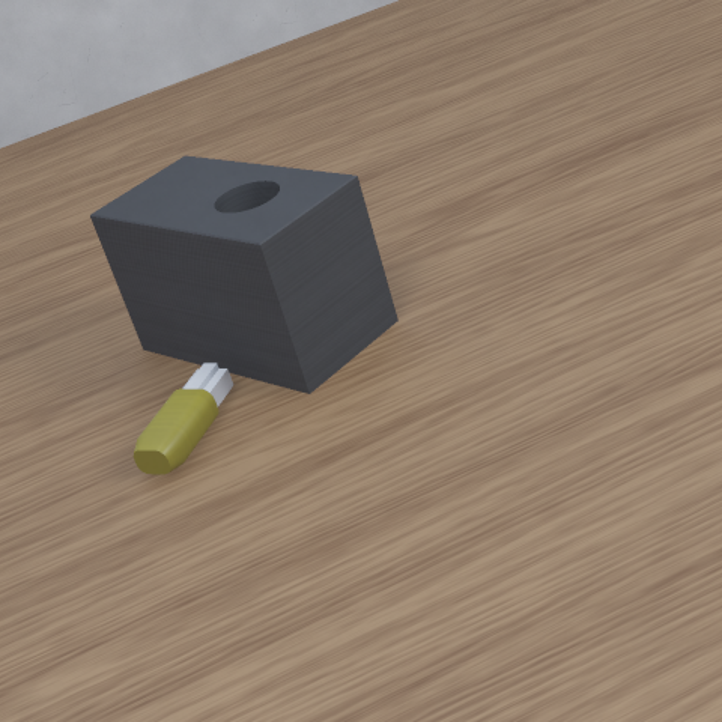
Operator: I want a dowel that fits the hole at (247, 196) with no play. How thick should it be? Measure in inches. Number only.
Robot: 1
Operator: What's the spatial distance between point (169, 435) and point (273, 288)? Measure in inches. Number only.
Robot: 2
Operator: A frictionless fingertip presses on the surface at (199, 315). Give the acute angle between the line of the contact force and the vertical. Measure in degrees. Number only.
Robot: 90
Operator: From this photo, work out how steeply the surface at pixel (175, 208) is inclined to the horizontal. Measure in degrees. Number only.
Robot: 0
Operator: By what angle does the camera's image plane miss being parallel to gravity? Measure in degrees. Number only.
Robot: 30
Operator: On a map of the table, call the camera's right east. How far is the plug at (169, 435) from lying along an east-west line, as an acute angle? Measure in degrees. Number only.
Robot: 70
